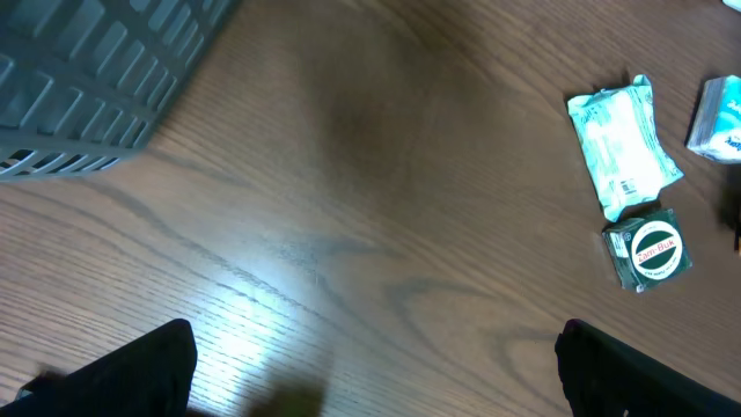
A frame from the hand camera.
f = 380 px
Q1. Is the separation between the teal packet @ (x=631, y=167) and the tool tip below 60 centimetres? True or false?
A1. True

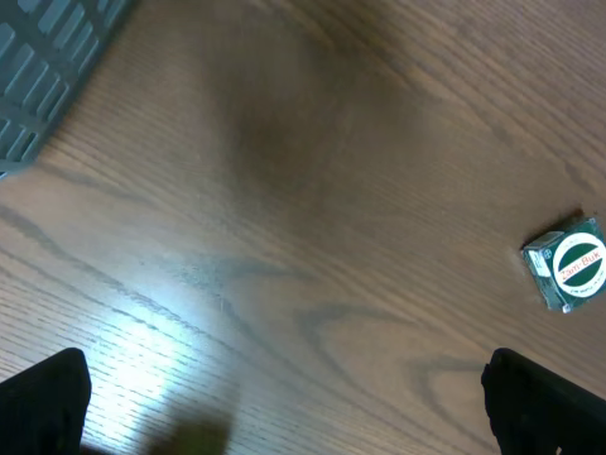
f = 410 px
Q2. Is the separation between the green packet @ (x=567, y=257) and the tool tip below 20 centimetres? True or false?
A2. False

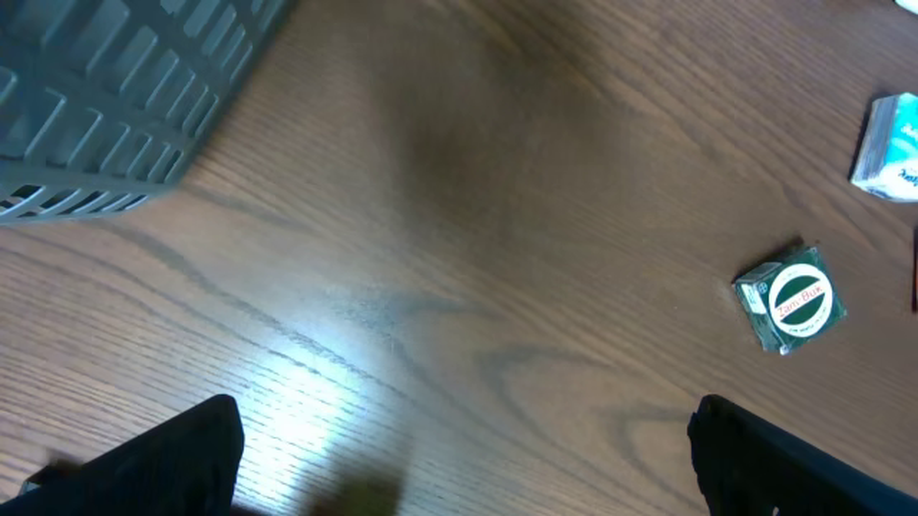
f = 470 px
Q3. Is the separation between the teal packet @ (x=884, y=177) and the tool tip below 100 centimetres? True or false?
A3. True

